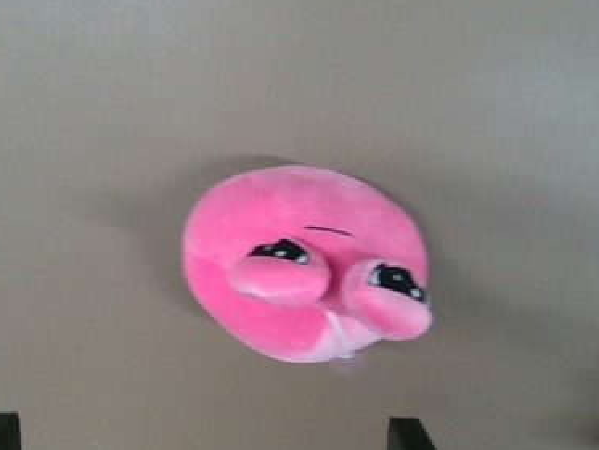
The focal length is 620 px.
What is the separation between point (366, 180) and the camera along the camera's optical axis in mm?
549

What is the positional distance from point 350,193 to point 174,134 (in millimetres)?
166

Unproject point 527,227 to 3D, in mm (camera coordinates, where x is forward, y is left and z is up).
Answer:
(565, -199, -2)

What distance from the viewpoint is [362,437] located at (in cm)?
60.8

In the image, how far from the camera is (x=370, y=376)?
593mm

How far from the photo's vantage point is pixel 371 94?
53.2 cm

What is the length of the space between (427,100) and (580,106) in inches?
5.02

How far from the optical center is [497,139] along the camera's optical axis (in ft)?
1.789

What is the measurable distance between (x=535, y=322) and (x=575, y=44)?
244mm

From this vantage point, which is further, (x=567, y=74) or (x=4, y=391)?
(x=4, y=391)

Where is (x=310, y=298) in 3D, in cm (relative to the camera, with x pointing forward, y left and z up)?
(38.3, -0.6, -4.5)

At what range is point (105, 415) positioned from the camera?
0.593 metres

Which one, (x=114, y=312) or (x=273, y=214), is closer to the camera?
(x=273, y=214)

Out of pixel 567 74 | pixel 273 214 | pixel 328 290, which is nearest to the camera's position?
pixel 328 290

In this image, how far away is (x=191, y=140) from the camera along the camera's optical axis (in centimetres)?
53.5

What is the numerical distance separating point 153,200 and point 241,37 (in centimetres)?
16.0

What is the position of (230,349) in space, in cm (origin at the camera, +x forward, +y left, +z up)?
(58.2, 6.6, -11.7)

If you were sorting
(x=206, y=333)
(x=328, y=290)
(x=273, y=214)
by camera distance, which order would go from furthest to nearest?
1. (x=206, y=333)
2. (x=273, y=214)
3. (x=328, y=290)

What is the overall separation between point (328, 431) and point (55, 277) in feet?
0.977

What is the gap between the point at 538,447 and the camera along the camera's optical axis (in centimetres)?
61.7

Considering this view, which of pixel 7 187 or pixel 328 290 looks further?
pixel 7 187

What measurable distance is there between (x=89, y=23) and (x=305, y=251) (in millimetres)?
282

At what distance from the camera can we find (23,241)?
1.804 feet
